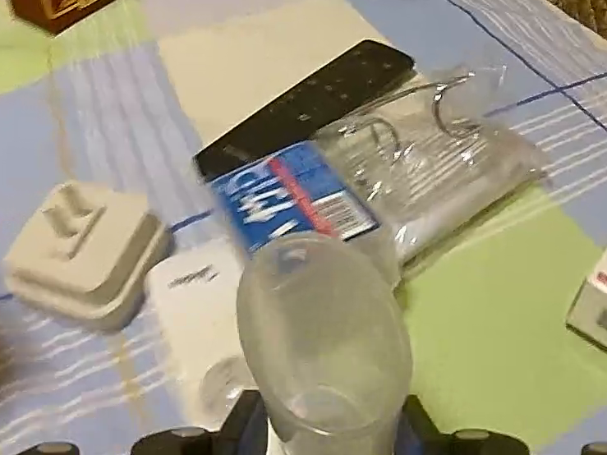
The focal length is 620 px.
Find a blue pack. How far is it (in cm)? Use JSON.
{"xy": [292, 208], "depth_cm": 24.4}
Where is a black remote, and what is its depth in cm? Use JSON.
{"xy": [308, 105], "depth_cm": 32.9}
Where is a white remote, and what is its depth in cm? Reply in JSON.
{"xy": [201, 335], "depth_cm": 24.1}
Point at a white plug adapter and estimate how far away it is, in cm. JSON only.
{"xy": [86, 249], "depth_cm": 24.9}
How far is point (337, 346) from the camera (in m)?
0.148
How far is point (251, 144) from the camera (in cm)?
30.7
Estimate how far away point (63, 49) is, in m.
0.394
